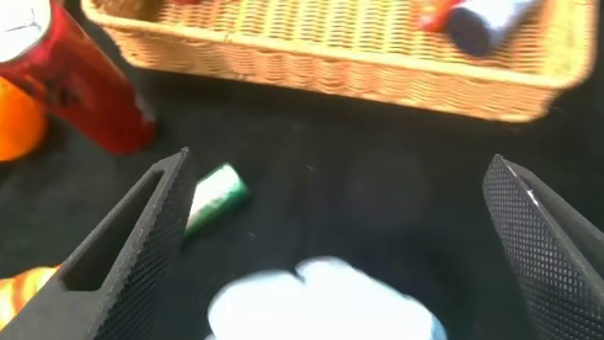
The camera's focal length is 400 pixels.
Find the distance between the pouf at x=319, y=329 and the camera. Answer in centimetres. Depth: 23.3 centimetres.
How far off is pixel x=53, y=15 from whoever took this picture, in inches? I'd estimate 9.5 inches.
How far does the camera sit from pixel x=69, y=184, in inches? Close to 14.3 inches.
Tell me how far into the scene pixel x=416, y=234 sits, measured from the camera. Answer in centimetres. It's about 32.1 centimetres away.
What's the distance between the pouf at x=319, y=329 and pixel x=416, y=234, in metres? ~0.128 metres
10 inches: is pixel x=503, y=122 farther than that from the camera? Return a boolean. true
